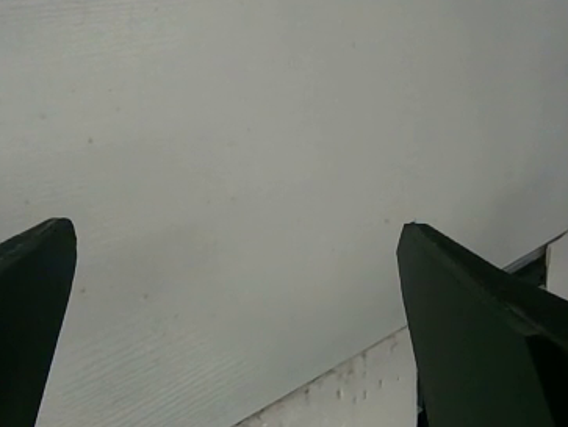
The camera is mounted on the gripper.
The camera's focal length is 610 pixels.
Q1. In three-dimensional space, how far apart are the spot at (268, 30) and the spot at (104, 121)? A rough figure will do. Spell it out.
A1. eleven centimetres

Q2. How far is the spot at (376, 83) from where the picture was taken? A rough figure will do. Spell it out.
A2. forty centimetres

Q3. Find the distance between the spot at (338, 110) and the camera. A rough figure will do. Spell it out.
A3. thirty-nine centimetres

